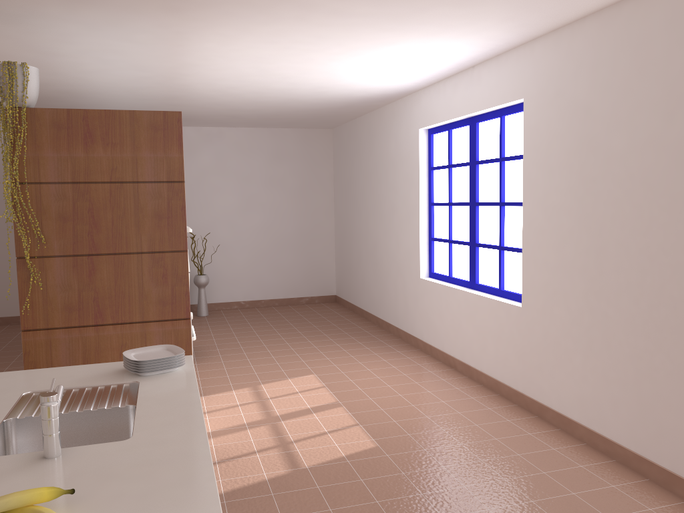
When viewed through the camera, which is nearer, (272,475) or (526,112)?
(272,475)

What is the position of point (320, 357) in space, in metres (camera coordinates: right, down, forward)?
(-0.20, 0.95, 5.63)

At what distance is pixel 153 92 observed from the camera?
5447 mm

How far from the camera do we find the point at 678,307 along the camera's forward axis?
113 inches

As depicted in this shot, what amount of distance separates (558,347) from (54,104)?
527 centimetres

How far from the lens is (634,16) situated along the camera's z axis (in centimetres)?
305

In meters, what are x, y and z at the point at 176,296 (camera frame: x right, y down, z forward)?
(-0.97, 0.24, 3.46)

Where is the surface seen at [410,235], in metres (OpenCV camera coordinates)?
(0.69, -0.21, 5.96)

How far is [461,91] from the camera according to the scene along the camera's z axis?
15.8 ft

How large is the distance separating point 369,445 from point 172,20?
2716mm

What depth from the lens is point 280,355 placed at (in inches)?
225

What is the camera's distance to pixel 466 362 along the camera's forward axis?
4.95 meters

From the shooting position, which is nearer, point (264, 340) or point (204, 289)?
point (264, 340)

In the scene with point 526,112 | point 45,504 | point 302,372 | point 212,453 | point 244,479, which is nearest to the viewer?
point 45,504

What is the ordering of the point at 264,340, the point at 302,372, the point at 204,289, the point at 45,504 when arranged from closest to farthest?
the point at 45,504 < the point at 302,372 < the point at 264,340 < the point at 204,289

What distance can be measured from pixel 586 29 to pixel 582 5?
0.76 ft

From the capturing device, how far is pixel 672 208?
288 centimetres

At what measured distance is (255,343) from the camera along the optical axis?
6239 mm

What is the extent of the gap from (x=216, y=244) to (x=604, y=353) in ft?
19.0

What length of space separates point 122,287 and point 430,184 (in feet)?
10.6

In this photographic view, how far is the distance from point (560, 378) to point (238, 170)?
5.55 metres

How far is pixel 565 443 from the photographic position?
3555 millimetres

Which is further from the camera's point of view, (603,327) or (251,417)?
(251,417)
